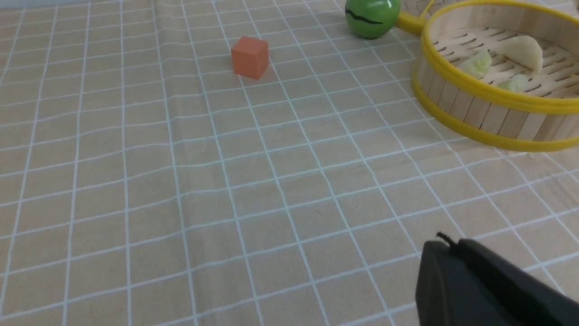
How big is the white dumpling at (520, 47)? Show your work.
Actual span ≈ 5.0 cm
Endpoints: (504, 40), (542, 58)
Span in pixels = sqrt((542 - 504)^2 + (58 - 40)^2) = 42 px
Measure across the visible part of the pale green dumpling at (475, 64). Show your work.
Actual span ≈ 2.7 cm
Endpoints: (471, 57), (483, 76)
Span in pixels = sqrt((483 - 471)^2 + (76 - 57)^2) = 22 px
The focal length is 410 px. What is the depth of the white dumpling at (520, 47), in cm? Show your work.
Depth = focal length * actual span / span in pixels = 410 * 5.0 / 42 = 48.8 cm
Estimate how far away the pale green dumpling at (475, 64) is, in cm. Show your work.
Depth = focal length * actual span / span in pixels = 410 * 2.7 / 22 = 50.3 cm
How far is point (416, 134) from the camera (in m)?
0.463
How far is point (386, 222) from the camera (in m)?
0.377
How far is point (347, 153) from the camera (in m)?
0.438
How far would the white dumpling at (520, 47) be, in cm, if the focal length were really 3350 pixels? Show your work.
Depth = focal length * actual span / span in pixels = 3350 * 5.0 / 42 = 398.8 cm
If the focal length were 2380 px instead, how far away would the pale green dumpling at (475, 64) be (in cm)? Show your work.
Depth = focal length * actual span / span in pixels = 2380 * 2.7 / 22 = 292.1 cm
